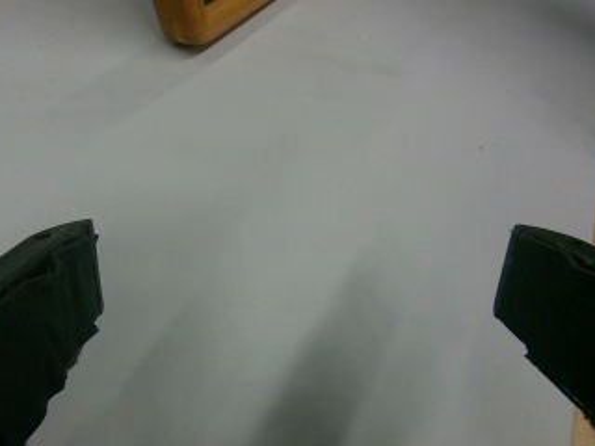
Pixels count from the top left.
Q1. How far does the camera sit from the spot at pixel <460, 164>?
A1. roughly 20.2 centimeters

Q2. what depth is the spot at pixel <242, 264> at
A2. roughly 14.0 centimeters

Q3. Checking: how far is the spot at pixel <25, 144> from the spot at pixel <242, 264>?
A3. roughly 9.3 centimeters

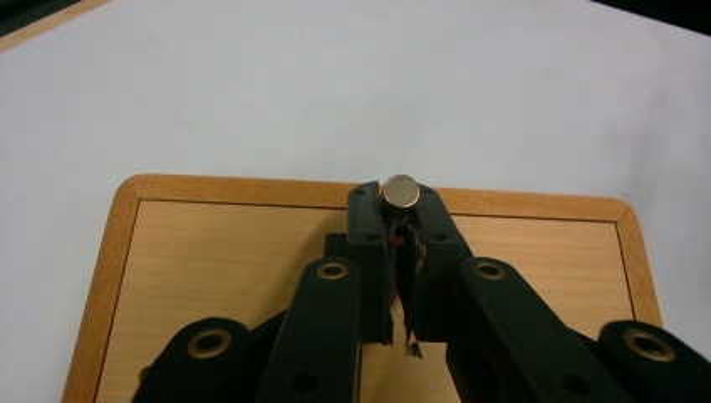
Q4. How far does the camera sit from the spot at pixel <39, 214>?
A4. roughly 16.5 centimeters

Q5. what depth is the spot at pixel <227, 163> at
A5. roughly 18.6 centimeters

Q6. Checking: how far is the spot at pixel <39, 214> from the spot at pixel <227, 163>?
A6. roughly 8.5 centimeters

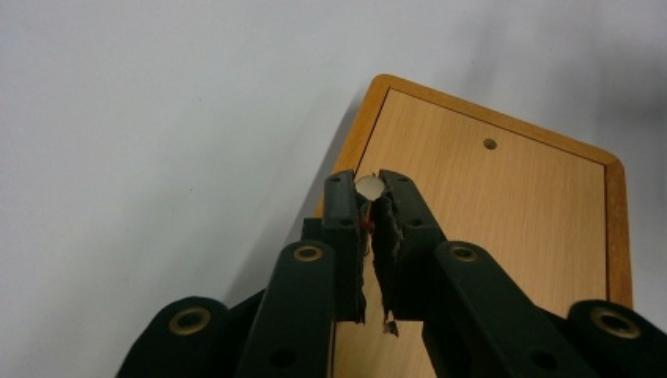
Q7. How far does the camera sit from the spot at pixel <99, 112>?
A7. roughly 16.2 centimeters

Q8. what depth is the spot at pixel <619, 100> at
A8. roughly 20.2 centimeters

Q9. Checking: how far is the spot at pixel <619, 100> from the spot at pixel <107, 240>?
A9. roughly 27.9 centimeters

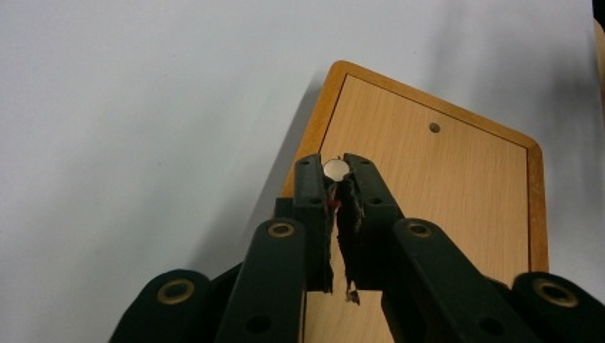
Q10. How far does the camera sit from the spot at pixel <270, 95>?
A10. roughly 16.9 centimeters

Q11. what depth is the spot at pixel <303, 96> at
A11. roughly 17.3 centimeters

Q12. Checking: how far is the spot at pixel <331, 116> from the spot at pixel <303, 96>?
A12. roughly 3.4 centimeters

